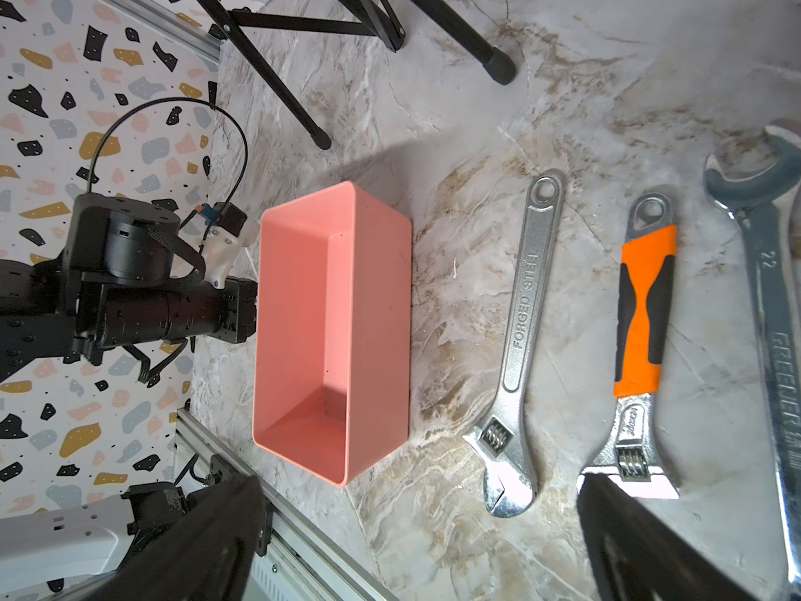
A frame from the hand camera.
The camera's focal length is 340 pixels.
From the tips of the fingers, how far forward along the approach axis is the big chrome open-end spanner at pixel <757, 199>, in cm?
About 12.6 centimetres.

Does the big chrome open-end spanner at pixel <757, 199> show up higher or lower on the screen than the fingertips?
Higher.

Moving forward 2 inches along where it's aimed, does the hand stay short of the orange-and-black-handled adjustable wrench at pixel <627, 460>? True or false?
True.

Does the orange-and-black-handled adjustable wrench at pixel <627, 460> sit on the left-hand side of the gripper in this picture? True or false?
False.

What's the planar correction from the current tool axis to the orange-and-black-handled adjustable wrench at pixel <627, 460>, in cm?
12.8 centimetres to the right / 9.0 centimetres down.

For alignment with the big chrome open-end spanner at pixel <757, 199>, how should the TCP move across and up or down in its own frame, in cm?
18.2 centimetres to the right / 5.2 centimetres up.

